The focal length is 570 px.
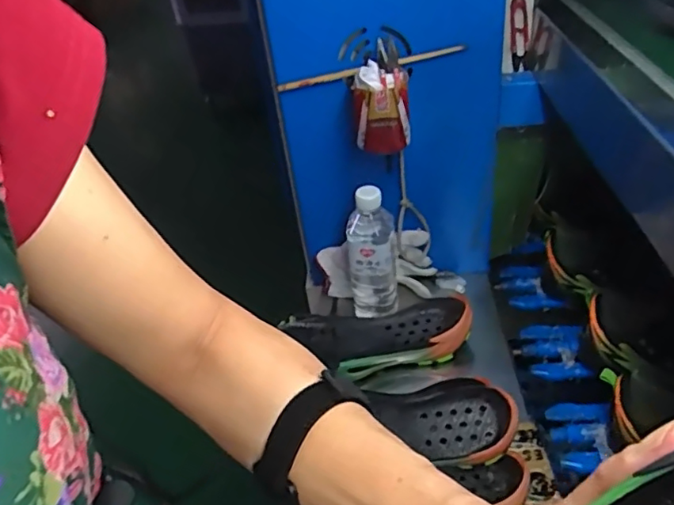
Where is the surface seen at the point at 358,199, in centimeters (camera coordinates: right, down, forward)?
(2.7, -6.5, 71.0)

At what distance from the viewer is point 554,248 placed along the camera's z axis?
859 millimetres

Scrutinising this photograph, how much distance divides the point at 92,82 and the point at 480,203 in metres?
0.68

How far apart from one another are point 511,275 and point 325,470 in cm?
68.5

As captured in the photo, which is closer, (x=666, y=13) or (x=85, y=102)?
(x=85, y=102)

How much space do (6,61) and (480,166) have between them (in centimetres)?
69.4

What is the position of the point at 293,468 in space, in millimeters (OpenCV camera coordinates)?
(-23, 116, 310)

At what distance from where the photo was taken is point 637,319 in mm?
685

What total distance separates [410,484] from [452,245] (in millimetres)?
652

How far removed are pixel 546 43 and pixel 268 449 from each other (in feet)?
1.98

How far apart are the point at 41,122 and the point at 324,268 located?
64.4cm

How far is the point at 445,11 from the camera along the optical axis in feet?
2.54

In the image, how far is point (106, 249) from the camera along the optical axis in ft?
0.91

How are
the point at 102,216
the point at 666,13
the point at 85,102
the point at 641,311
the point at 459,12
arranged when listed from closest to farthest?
the point at 85,102 → the point at 102,216 → the point at 666,13 → the point at 641,311 → the point at 459,12

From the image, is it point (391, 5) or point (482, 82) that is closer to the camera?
point (482, 82)

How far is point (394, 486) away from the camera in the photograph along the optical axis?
0.905 feet

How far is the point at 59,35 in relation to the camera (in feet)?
0.80

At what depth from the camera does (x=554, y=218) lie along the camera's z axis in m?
0.95

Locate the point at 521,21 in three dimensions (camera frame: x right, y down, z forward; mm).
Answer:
(230, -287, 699)

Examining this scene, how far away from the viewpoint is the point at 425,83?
839 millimetres

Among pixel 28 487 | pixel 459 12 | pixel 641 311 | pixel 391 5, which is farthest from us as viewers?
pixel 391 5

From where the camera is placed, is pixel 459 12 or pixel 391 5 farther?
pixel 391 5

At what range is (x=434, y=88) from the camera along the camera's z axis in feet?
2.73
